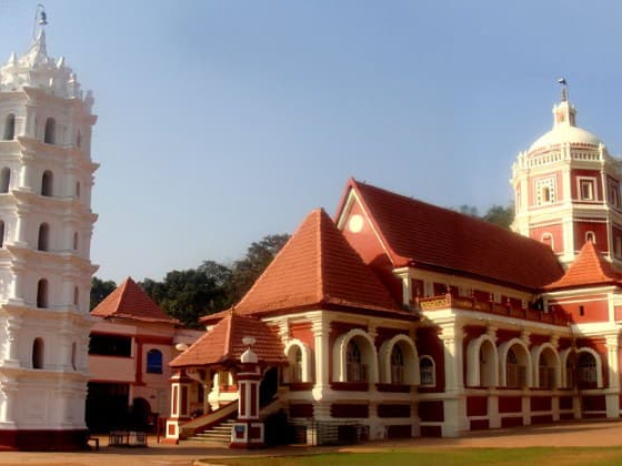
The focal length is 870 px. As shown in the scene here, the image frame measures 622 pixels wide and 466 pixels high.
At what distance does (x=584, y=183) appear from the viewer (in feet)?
145

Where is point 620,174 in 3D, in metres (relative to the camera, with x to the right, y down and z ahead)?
(16.40, -3.09, 45.82)

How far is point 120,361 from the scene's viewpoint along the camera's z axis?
37.9 metres

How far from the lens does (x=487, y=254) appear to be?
37.4 meters

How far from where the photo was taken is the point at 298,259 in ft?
101

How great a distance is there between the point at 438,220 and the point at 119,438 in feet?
53.8

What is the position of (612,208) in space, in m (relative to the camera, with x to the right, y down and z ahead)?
(15.58, -1.29, 44.67)

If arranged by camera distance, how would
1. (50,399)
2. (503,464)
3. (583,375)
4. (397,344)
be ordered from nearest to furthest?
1. (503,464)
2. (50,399)
3. (397,344)
4. (583,375)

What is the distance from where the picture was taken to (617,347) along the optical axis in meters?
35.7

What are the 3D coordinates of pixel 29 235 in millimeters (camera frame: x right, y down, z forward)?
(-7862, 78, 24766)

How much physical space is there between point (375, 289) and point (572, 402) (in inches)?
448

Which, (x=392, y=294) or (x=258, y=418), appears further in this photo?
(x=392, y=294)

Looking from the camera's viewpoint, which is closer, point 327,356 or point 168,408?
point 327,356

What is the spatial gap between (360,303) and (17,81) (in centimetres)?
1259

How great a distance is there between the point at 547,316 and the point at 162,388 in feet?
56.3

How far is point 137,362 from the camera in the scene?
38.5 meters

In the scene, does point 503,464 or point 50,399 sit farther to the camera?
point 50,399

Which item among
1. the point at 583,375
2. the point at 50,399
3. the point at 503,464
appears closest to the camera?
the point at 503,464

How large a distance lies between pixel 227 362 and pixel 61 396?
4698 mm

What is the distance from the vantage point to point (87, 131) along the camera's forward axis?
27.0 metres

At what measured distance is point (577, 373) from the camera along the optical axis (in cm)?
3651

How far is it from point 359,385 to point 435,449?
6.32 m

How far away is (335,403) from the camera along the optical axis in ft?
89.4
